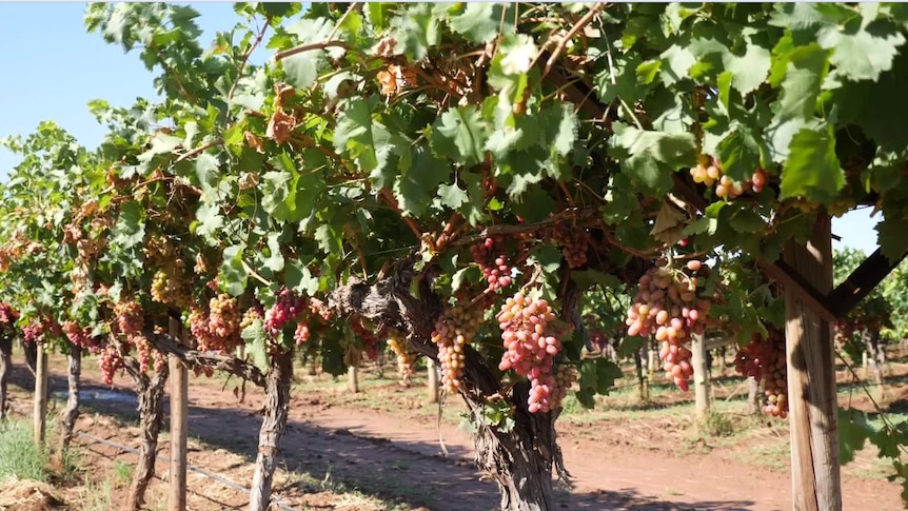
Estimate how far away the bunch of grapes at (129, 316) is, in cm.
657.0
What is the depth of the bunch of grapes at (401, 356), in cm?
370.5
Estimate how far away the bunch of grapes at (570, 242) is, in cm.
261.1
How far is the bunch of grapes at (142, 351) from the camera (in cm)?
748.8
